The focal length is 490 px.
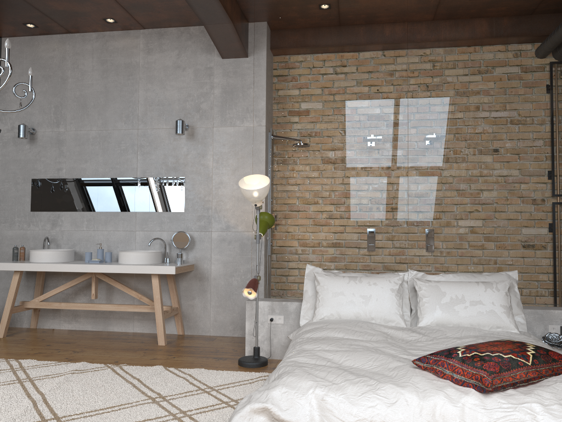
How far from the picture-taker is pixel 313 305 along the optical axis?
3941 millimetres

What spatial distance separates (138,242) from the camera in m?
5.35

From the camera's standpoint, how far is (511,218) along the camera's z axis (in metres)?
4.16

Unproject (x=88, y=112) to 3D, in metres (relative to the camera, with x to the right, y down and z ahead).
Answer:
(-2.18, -1.12, 5.52)

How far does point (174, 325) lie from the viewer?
524 centimetres

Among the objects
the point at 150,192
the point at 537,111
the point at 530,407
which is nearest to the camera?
the point at 530,407

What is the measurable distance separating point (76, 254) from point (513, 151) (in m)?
4.59

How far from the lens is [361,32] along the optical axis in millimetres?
4439

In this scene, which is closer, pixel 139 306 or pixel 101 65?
pixel 139 306

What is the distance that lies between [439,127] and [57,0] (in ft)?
12.7

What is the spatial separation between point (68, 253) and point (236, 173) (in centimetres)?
197

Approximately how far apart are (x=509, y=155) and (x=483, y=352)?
2402mm

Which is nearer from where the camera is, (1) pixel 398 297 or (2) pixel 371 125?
(1) pixel 398 297

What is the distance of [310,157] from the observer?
14.6 feet

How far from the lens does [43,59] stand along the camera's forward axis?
222 inches

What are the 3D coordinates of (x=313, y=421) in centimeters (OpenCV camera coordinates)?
(14, 92, 213)

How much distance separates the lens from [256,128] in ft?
14.9

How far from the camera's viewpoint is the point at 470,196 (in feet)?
13.9

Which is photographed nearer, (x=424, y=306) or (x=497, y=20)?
(x=424, y=306)

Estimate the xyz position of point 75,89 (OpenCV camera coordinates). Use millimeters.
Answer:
(-2346, -1388, 5555)

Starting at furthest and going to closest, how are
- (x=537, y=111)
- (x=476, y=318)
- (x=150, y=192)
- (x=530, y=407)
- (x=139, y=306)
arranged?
(x=150, y=192) → (x=139, y=306) → (x=537, y=111) → (x=476, y=318) → (x=530, y=407)

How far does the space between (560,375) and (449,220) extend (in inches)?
78.8

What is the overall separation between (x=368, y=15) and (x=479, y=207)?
1991 mm
